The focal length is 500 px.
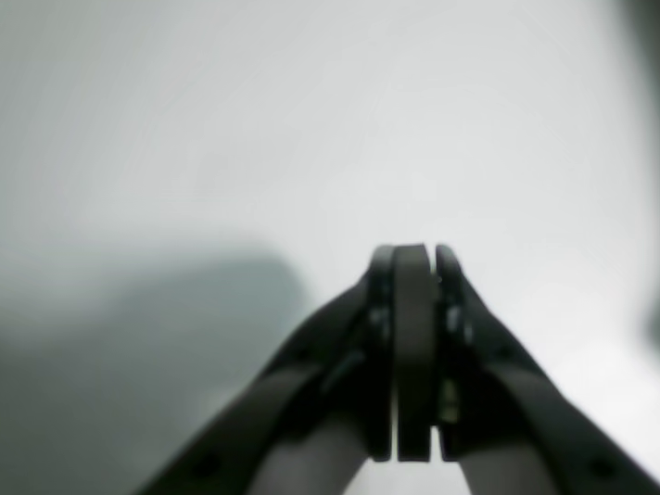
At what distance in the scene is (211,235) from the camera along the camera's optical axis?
156mm

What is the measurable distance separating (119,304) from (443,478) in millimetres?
106

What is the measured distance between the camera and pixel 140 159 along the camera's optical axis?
159 millimetres

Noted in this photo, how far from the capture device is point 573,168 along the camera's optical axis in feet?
0.54

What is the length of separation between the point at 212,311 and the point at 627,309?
5.23 inches

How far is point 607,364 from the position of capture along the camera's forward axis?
0.500ft

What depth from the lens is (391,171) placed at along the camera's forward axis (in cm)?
16.4

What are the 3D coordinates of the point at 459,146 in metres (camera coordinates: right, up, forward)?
(0.043, 0.033, 0.165)

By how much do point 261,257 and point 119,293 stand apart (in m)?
0.04

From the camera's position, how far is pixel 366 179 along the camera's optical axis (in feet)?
0.54

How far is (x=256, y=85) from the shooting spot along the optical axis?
165 mm

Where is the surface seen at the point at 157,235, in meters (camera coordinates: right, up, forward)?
(-0.049, 0.003, 0.155)

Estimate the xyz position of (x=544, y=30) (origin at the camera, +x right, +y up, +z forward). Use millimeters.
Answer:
(75, 76, 171)

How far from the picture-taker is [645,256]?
15.8cm

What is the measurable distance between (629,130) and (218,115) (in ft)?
0.45

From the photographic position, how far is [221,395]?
148 millimetres

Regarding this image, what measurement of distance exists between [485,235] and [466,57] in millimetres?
62

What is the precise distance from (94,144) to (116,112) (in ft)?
0.04
